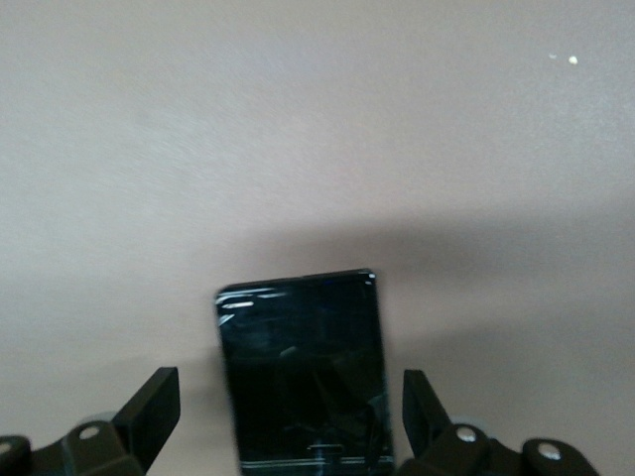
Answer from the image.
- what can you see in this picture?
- there's a black phone on a plain pale surface, with two black gripper fingers at the bottom.
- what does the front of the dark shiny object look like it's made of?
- glass or glossy plastic
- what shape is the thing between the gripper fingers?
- it's a flat rectangle with slightly rounded corners.
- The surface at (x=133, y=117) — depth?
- About 17 centimetres from the camera.
